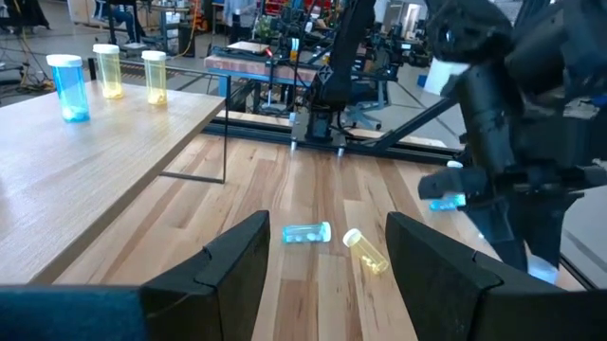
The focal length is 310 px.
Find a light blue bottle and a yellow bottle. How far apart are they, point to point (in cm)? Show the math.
Light blue bottle: pixel (298, 233), depth ≈ 41.4 cm
Yellow bottle: pixel (363, 250), depth ≈ 41.7 cm
Offset in the image plane ≈ 9.2 cm
Depth offset = 41.7 − 41.4 = 0.3 cm
Distance = √(offset in the image plane² + depth offset²) = √(9.2² + 0.3²) = 9.2 cm
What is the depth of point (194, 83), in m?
3.821
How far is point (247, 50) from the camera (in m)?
1.811
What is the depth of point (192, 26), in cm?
485.7
